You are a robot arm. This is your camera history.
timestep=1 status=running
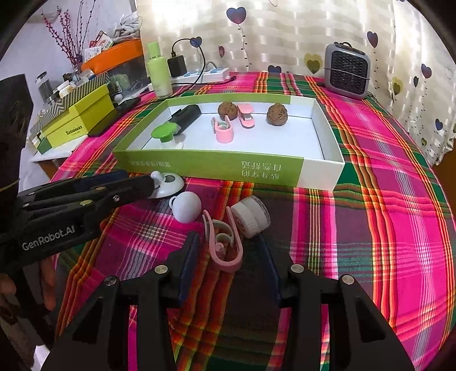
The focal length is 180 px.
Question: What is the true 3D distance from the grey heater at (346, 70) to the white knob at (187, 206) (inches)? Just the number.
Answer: 17.3

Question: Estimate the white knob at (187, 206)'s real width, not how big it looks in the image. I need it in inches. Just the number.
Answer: 1.0

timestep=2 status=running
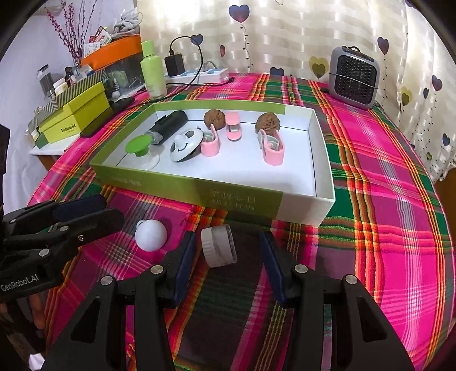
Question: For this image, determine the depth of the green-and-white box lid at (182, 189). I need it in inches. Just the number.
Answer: 5.4

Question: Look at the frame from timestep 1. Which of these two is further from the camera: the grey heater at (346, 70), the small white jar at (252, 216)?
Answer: grey heater

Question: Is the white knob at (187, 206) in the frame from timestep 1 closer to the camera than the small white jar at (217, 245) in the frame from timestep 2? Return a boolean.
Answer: false

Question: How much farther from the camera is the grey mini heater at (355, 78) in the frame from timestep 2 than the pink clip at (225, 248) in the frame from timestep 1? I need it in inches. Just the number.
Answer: 4.9

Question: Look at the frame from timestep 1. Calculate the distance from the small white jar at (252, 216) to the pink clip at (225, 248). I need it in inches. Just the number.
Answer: 1.1

